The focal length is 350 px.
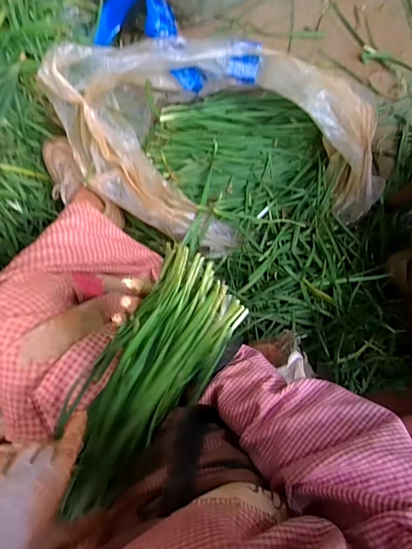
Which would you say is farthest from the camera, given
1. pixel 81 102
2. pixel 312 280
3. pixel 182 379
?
pixel 312 280

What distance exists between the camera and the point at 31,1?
651 millimetres

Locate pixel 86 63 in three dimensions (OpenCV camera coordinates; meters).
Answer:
(-0.207, -0.367, 0.601)

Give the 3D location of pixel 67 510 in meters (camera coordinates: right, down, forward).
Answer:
(-0.156, 0.267, 0.392)

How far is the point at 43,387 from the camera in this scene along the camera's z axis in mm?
404

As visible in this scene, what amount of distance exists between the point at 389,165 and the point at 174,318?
2.162 ft

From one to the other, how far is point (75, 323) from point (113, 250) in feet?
0.723

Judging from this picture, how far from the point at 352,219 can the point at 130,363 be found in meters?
0.575

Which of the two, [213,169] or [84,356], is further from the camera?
[213,169]

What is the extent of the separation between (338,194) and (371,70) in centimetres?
32.1

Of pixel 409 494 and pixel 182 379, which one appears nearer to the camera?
pixel 409 494

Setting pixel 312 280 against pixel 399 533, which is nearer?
pixel 399 533

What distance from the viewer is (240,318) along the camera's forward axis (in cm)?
39.2

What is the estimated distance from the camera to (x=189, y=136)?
75.8 cm

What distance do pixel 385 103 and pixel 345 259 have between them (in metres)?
0.377

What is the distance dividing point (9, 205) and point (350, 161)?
707 millimetres

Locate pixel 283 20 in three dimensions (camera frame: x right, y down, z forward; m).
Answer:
(0.187, -0.611, 0.836)

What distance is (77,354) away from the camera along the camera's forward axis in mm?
445

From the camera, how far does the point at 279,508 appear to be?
29.3 centimetres

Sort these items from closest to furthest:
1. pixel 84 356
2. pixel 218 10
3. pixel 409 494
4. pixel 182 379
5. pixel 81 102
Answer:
pixel 409 494 < pixel 182 379 < pixel 84 356 < pixel 81 102 < pixel 218 10

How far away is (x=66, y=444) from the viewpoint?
323 millimetres

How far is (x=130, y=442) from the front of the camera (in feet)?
1.277

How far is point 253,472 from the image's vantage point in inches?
14.11
